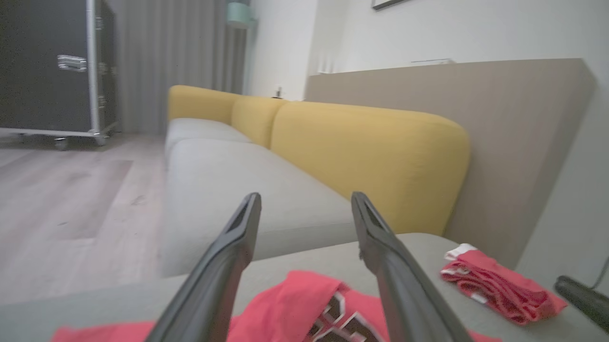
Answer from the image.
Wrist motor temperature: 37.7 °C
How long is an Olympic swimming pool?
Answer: An Olympic swimming pool is 50 metres long.
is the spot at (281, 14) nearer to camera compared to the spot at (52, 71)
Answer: no
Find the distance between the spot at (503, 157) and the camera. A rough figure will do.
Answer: 73 cm
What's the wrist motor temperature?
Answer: The wrist motor temperature is 37.7 °C.
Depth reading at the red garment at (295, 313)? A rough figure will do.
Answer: 22 cm
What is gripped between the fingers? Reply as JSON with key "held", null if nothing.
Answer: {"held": null}
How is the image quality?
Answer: The image is soft and slightly hazy, with fairly even indoor lighting.
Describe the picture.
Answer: Two open dark gripper fingers reach over red fabric on a grey surface, with a yellow and grey sofa and a black case on wheels in the room behind.
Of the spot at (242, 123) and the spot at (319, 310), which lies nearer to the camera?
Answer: the spot at (319, 310)
